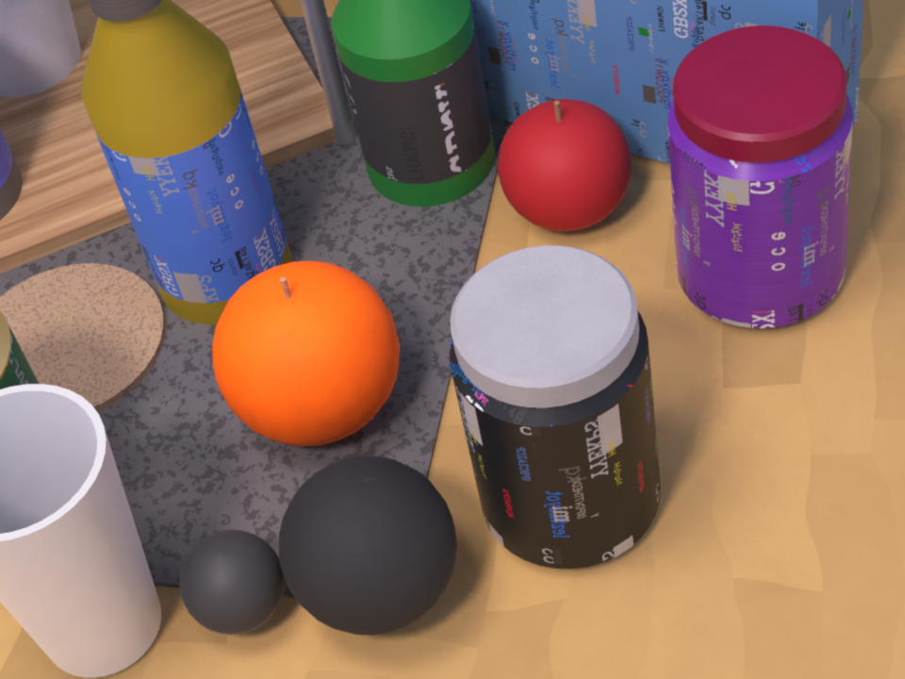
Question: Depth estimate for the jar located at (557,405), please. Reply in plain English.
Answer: It's about 59.5cm away.

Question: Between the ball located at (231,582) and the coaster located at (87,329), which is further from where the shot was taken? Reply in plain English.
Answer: The farther one is the coaster.

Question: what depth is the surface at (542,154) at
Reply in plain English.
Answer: About 75.3cm from the camera.

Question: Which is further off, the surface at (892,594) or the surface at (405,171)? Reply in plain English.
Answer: That's the surface at (405,171).

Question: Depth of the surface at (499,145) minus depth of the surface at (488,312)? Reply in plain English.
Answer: By about 21.9cm.

